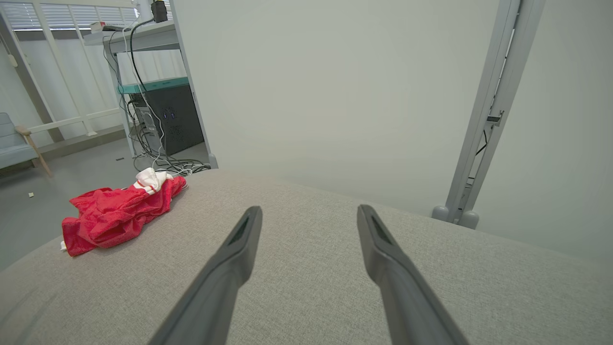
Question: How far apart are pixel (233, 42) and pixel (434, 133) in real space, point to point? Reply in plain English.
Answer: Estimated: 68.0 cm.

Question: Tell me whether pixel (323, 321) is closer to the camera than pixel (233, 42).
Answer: yes

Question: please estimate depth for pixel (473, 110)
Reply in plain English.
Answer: It's roughly 52.3 cm from the lens.

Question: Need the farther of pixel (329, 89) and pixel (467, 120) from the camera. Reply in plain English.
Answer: It would be pixel (329, 89).

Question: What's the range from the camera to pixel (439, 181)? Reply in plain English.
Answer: The camera is 63.1 cm from pixel (439, 181).

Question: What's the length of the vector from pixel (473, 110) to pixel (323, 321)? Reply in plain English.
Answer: About 55.4 cm apart.

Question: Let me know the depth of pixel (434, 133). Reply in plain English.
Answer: I'd say 58.3 cm.

